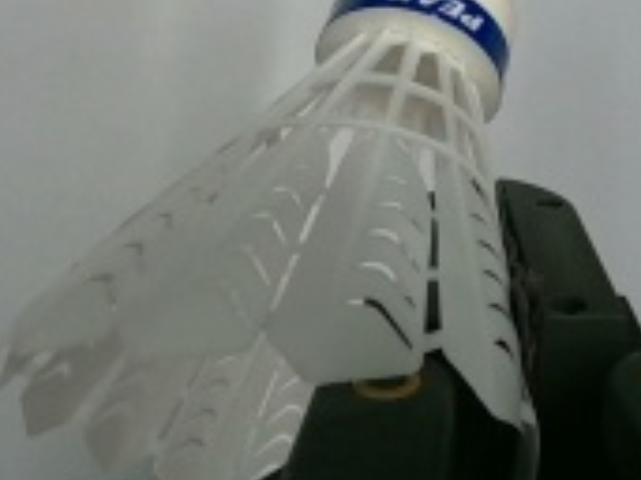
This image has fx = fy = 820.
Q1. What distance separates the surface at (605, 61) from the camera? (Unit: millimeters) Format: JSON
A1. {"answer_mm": 243}

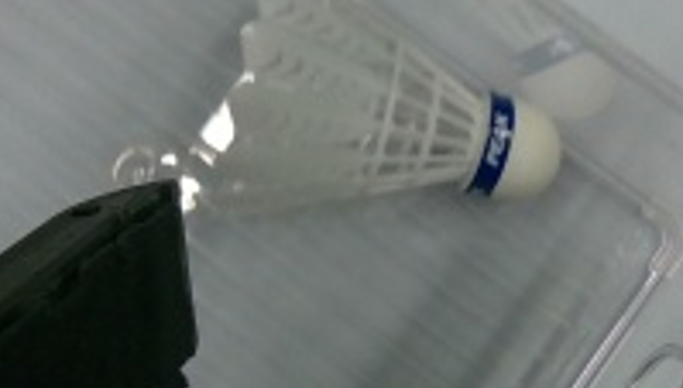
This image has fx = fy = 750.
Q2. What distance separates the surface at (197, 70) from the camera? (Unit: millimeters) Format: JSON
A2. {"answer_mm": 215}

